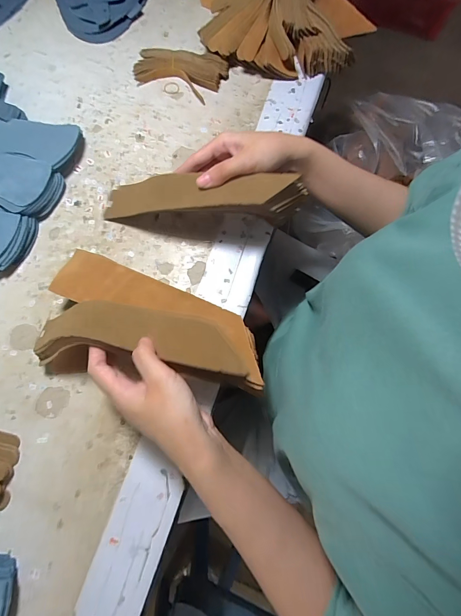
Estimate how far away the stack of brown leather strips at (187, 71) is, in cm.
47.4
